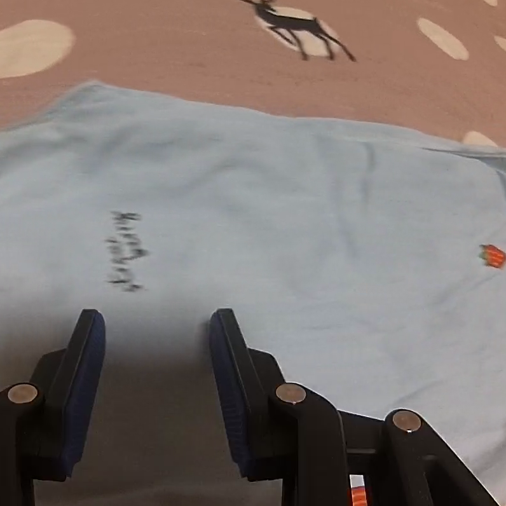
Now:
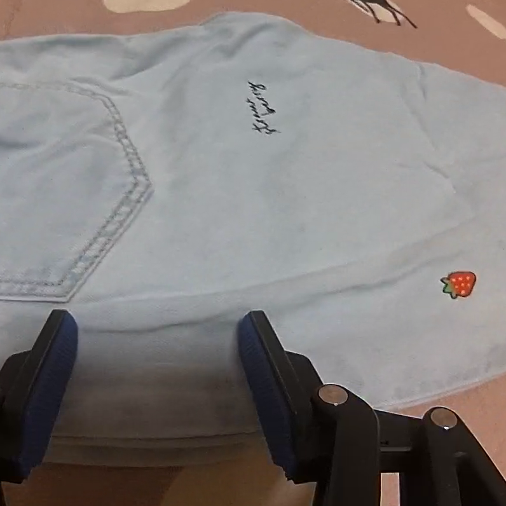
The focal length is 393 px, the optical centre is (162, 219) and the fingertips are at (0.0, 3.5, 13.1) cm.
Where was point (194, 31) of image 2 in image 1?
[39, 132]
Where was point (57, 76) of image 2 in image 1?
out of view
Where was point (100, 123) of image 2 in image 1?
out of view
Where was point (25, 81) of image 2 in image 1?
out of view
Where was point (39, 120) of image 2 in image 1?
out of view
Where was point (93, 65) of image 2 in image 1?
out of view
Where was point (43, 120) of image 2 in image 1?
out of view
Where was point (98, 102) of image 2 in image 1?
out of view
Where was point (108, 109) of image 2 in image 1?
out of view
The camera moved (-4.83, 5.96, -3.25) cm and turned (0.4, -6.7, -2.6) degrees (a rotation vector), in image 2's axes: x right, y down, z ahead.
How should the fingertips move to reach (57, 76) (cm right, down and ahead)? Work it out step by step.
In image 1: out of view, so can't triangulate
Depth by eye: about 17.1 cm
Right of the camera: about -4.9 cm
Down from the camera: about -6.7 cm
Offset = (right, down, depth) - fingertips = (-4.9, -6.7, 17.1) - (0.0, 3.5, 13.1) = (-4.9, -10.2, 4.0) cm
Between the fingers? no
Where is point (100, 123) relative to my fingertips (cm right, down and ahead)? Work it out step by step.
In image 1: out of view, so can't triangulate
Depth by eye: about 15.8 cm
Right of the camera: about -2.6 cm
Down from the camera: about -4.0 cm
Offset = (right, down, depth) - fingertips = (-2.6, -4.0, 15.8) - (0.0, 3.5, 13.1) = (-2.6, -7.5, 2.7) cm
Between the fingers? no
